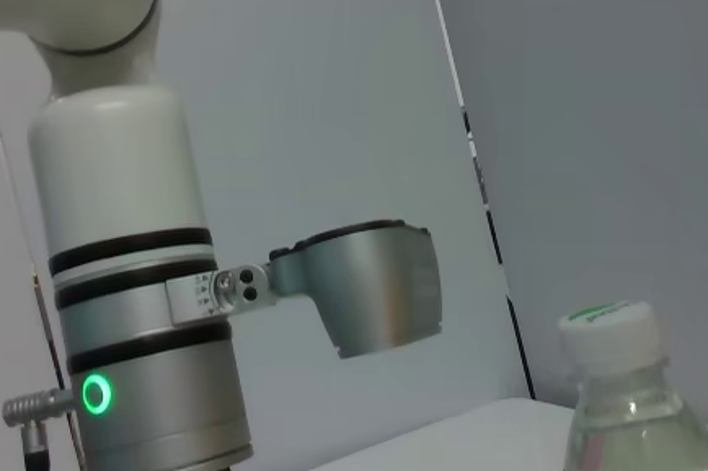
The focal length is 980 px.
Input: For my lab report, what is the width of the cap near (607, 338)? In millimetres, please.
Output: 30
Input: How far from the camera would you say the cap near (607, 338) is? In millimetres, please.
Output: 317
